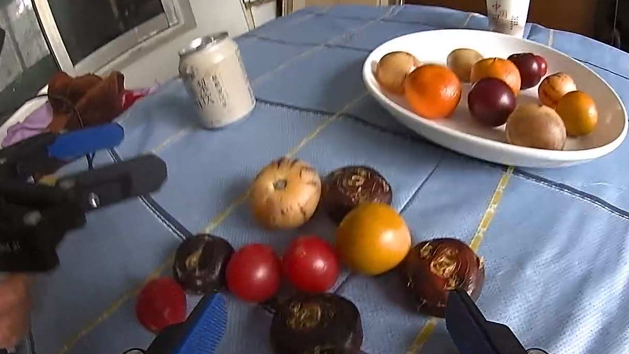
Input: Say how far the pale drink can located at (217,87) is from the pale yellow fruit located at (285,194). (in metres)
Output: Between the pale drink can located at (217,87) and the pale yellow fruit located at (285,194), the distance is 0.163 m.
Input: How much jaw opening does the pale yellow fruit located at (285,194) require in metres?
Output: The pale yellow fruit located at (285,194) measures 0.044 m across.
Input: I want to know how far the white plate located at (491,152) is from the camera. (in metres)
Output: Along the camera's viewing axis, the white plate located at (491,152) is 0.183 m out.
Input: Determine the distance from the white plate located at (491,152) to the paper cup located at (507,10). (in metres)
Output: Taking depth into account, the white plate located at (491,152) and the paper cup located at (507,10) are 0.326 m apart.
Input: Which one is deeper in the image, the pale yellow fruit located at (285,194) or the paper cup located at (507,10)?
Output: Ranking the paper cup located at (507,10) and the pale yellow fruit located at (285,194) by depth, the farther comes out as the paper cup.
Input: From the camera, how far is the pale drink can located at (217,87) in metres?
Output: The picture puts the pale drink can located at (217,87) at a depth of 0.274 m.
